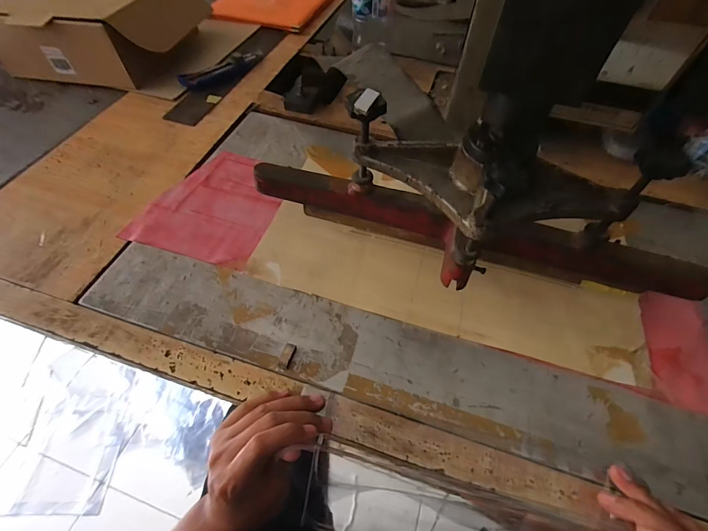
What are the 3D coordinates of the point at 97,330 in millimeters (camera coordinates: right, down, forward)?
(-268, 68, 367)

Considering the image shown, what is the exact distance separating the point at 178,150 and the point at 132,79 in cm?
21.9

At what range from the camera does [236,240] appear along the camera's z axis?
0.44 m

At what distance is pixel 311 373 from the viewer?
348mm

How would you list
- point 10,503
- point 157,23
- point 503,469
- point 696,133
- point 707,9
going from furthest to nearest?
point 10,503, point 157,23, point 696,133, point 707,9, point 503,469

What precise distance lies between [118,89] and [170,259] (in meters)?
0.42

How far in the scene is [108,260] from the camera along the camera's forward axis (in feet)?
1.39

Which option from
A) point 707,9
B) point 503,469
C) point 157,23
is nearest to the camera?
point 503,469

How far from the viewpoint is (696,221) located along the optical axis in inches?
19.94

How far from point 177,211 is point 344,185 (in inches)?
9.32

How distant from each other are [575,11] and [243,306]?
36.4 cm

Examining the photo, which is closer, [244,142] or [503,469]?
[503,469]

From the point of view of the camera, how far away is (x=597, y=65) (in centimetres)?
21.7

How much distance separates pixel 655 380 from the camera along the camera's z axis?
0.35 meters

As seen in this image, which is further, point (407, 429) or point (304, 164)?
point (304, 164)

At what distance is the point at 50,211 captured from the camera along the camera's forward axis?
45.3 centimetres

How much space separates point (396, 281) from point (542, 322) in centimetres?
16.7

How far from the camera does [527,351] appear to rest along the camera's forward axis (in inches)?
14.53

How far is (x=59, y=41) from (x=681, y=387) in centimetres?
99.1

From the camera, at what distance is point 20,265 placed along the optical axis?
16.24 inches

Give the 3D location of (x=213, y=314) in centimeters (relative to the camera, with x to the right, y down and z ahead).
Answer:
(-15.2, 5.3, 37.9)

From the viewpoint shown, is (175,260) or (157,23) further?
(157,23)

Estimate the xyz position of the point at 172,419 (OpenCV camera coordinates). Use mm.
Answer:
(-584, 498, 1132)
